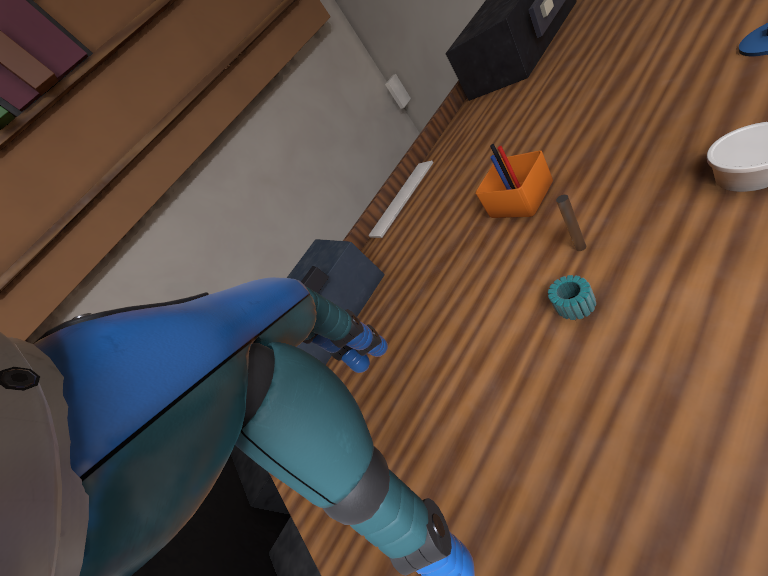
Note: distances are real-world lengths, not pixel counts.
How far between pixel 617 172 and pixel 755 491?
0.609 m

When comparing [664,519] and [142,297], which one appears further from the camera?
[142,297]

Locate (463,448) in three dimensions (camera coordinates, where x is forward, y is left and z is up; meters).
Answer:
(0.564, -0.143, -0.288)

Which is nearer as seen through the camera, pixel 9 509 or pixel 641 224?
pixel 9 509

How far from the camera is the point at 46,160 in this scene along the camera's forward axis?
1307mm

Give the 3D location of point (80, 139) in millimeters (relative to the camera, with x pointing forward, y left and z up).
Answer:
(1357, 1309, 641)

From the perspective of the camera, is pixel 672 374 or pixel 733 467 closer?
pixel 733 467

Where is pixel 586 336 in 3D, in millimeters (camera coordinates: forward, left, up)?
(545, -351, -84)

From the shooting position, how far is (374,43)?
2138mm

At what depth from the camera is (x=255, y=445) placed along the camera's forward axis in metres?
0.077

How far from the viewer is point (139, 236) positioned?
1620 mm

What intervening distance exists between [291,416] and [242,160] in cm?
210.2

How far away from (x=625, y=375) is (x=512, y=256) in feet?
1.138

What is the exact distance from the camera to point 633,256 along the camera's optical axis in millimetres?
574

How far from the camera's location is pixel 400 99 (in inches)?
90.78

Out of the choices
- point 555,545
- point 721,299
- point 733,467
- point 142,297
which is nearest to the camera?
point 733,467

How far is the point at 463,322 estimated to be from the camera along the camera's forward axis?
72.6 centimetres

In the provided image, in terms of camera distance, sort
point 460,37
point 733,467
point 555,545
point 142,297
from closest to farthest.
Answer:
point 733,467 < point 555,545 < point 460,37 < point 142,297

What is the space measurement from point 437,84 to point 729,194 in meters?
2.031

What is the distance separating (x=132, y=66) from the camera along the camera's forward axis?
4.657 ft

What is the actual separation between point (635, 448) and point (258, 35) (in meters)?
2.221

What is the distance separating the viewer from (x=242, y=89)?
1692 mm

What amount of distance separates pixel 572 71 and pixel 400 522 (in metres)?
1.385
